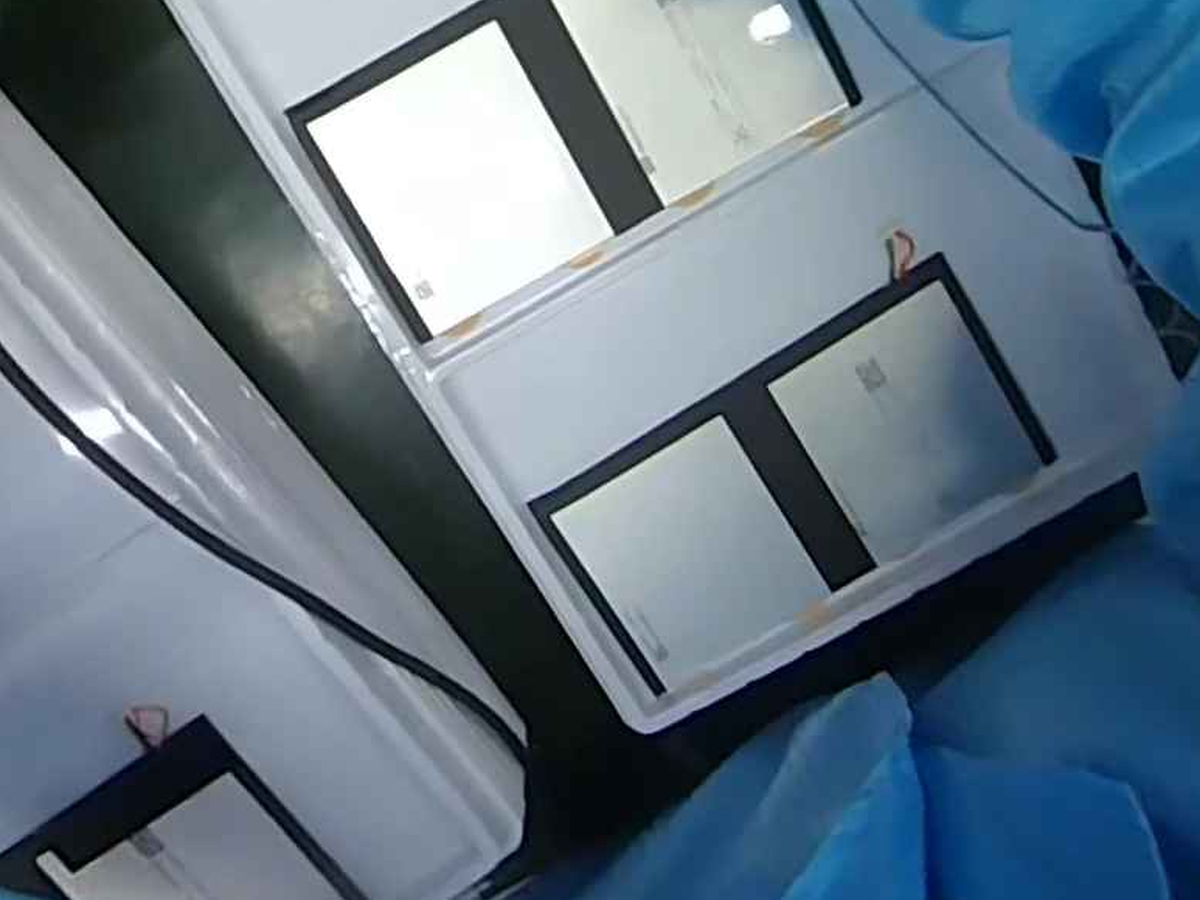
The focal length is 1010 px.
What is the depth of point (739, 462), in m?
0.373
